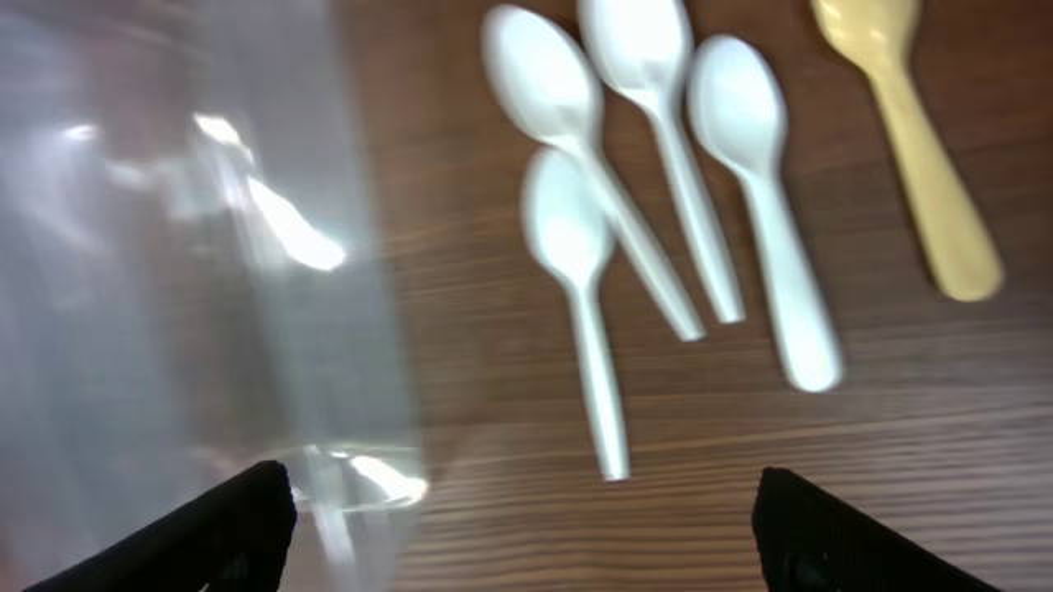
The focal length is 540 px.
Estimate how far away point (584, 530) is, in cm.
28.8
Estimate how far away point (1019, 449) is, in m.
0.239
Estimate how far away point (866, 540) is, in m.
0.066
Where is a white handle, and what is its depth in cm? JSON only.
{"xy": [700, 222], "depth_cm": 24.1}
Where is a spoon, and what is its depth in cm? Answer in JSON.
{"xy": [736, 107], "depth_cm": 22.6}
